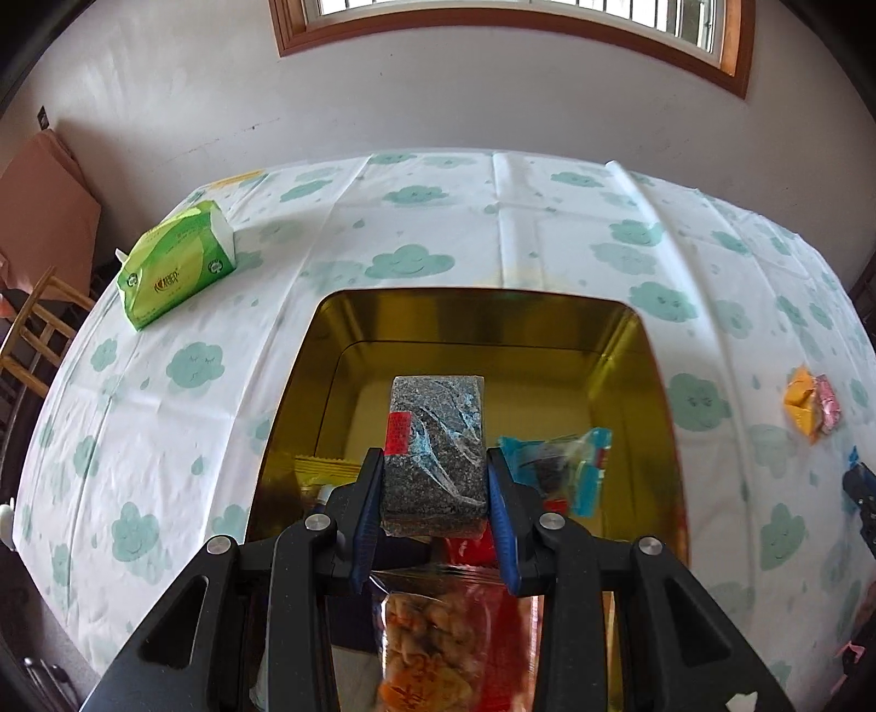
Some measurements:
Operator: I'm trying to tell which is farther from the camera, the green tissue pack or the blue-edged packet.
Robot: green tissue pack
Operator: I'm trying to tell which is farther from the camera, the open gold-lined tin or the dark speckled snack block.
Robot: open gold-lined tin
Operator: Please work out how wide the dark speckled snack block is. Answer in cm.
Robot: 3.4
